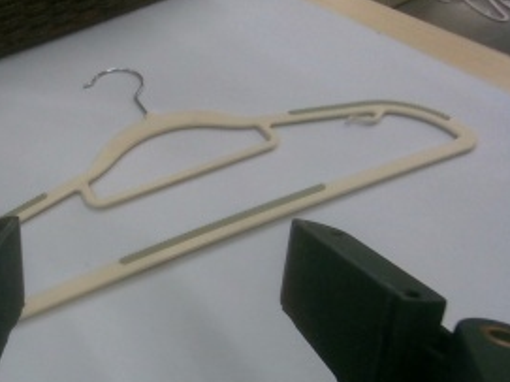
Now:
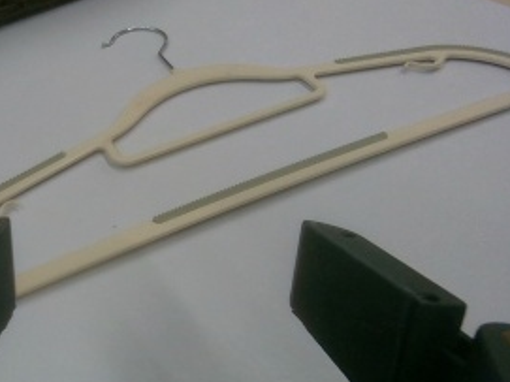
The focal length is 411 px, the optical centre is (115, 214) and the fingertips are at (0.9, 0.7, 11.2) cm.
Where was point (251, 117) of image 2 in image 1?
[211, 164]
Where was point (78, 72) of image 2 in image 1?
[60, 112]
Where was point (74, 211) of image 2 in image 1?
[53, 250]
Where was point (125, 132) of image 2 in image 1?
[100, 175]
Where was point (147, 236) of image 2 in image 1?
[118, 273]
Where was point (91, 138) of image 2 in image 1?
[70, 180]
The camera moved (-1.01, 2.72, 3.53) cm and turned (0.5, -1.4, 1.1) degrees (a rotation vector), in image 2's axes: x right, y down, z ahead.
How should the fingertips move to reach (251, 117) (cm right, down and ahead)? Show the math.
Match in image 1: (211, 164)
Lens distortion: small
With the camera's turn undone = (211, 164) rotated by (-0.5, 1.4, -1.1) degrees = (221, 165)
Shift in y = 165 − 117 = 48 px
Pixels from centre = 165 − 214 = -49 px
Depth = (focal length × move down − pixels from centre × move ahead) ÷ shift = (411 × 2.72 − (-49) × 3.53) ÷ 48 = (1117.92 − (-172.97)) ÷ 48 = 1290.89 ÷ 48 = 26.9 cm
Right of the camera = (x − centre x) × depth ÷ focal length = (251 − 115) × 26.9 ÷ 411 = 8.9 cm
Down from the camera = (y − centre y) × depth ÷ focal length = (117 − 214) × 26.9 ÷ 411 = -6.3 cm
From the fingertips = (right, down, depth) − fingertips = (8.9, -6.3, 26.9) − (0.9, 0.7, 11.2) = (8.0, -7.0, 15.7) cm
Would closing now pinch that exact spot? no
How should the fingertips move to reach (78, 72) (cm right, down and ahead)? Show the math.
Match in image 1: (60, 112)
Lens distortion: small
With the camera's turn undone = (60, 112) rotated by (-0.5, 1.4, -1.1) degrees = (68, 117)
Shift in y = 117 − 72 = 45 px
Pixels from centre = 117 − 214 = -97 px
Depth = (focal length × move down − pixels from centre × move ahead) ÷ shift = (411 × 2.72 − (-97) × 3.53) ÷ 45 = (1117.92 − (-342.41)) ÷ 45 = 1460.33 ÷ 45 = 32.5 cm
Right of the camera = (x − centre x) × depth ÷ focal length = (78 − 115) × 32.5 ÷ 411 = -2.9 cm
Down from the camera = (y − centre y) × depth ÷ focal length = (72 − 214) × 32.5 ÷ 411 = -11.2 cm
From the fingertips = (right, down, depth) − fingertips = (-2.9, -11.2, 32.5) − (0.9, 0.7, 11.2) = (-3.8, -11.9, 21.3) cm
Would closing now pinch that exact spot? no
